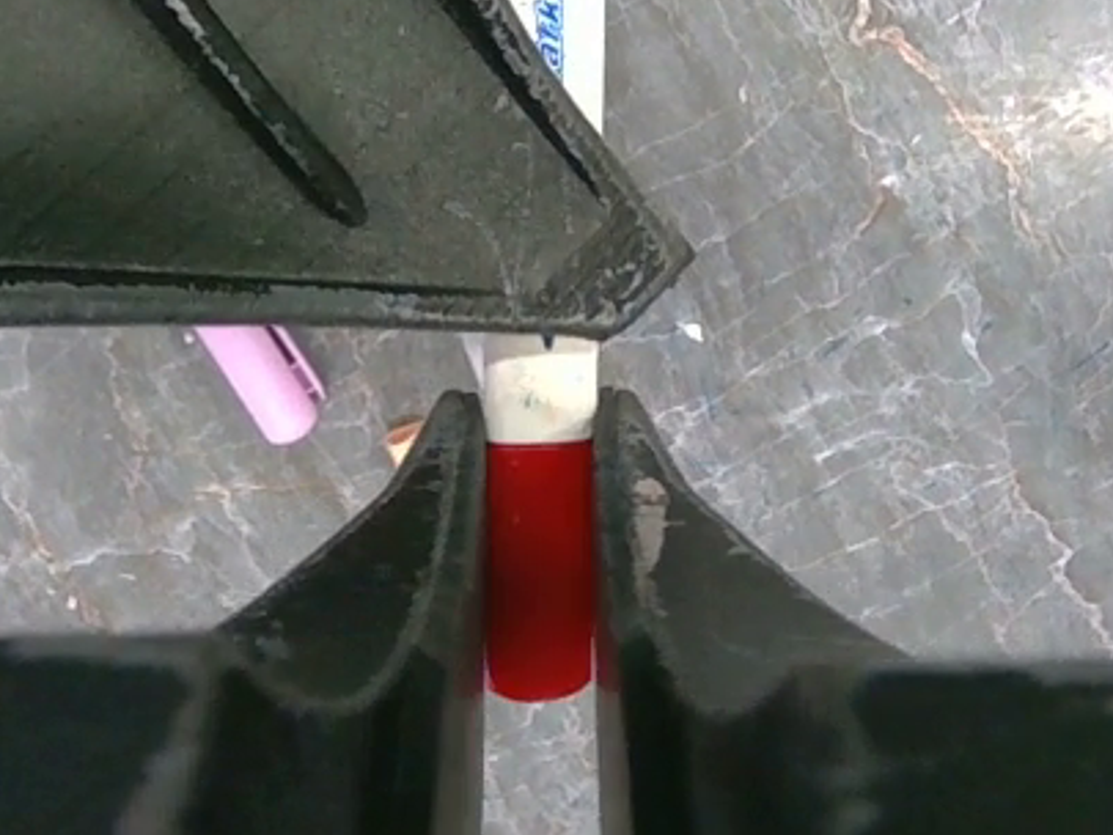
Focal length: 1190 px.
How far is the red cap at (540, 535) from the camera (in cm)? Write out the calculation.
Real span ≈ 2.7 cm
Edge pixels: (540, 446), (540, 699)
Span in the image = 699 − 446 = 253 px
Distance = focal length × real span / span in the image = 1190 × 2.7 / 253 = 12.7 cm
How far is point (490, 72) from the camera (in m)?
0.117
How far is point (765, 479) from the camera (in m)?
0.299
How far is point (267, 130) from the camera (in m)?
0.104
